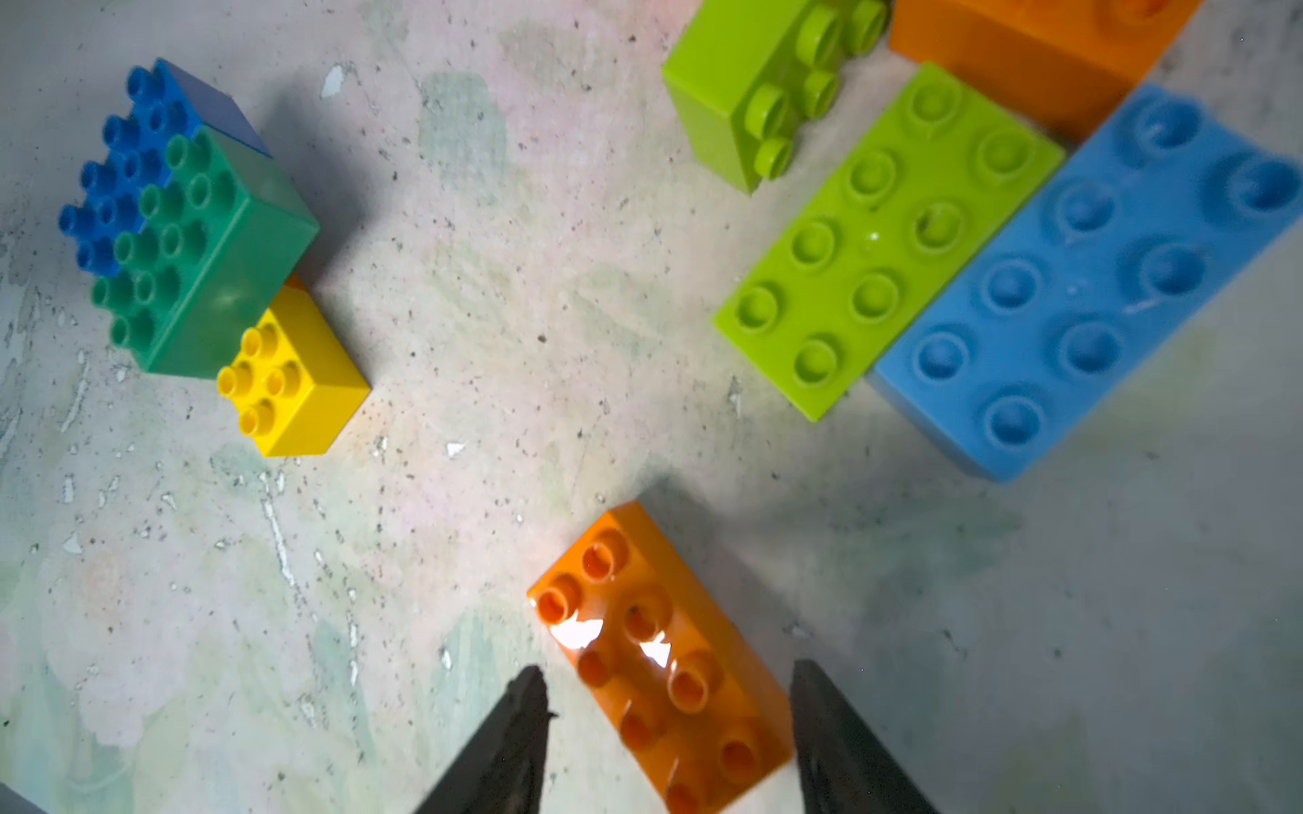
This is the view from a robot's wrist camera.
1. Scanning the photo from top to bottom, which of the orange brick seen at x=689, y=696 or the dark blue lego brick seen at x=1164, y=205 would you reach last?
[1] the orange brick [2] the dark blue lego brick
[1] the orange brick
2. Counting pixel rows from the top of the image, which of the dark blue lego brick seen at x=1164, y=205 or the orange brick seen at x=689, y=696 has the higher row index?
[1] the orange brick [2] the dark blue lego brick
[1] the orange brick
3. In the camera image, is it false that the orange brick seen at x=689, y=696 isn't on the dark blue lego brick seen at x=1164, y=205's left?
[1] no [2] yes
[2] yes
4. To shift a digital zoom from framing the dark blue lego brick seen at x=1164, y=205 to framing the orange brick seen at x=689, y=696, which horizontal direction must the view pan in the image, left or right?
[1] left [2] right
[1] left
